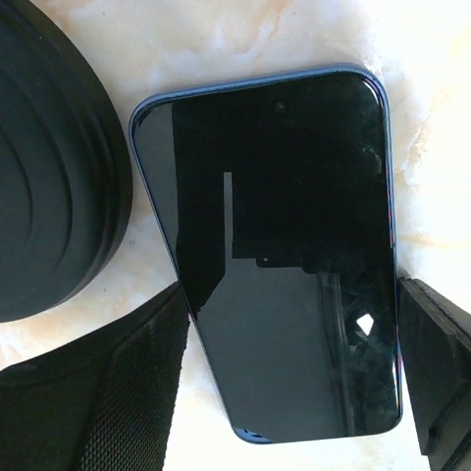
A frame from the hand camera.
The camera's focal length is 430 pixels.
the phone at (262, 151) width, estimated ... 2.8 inches
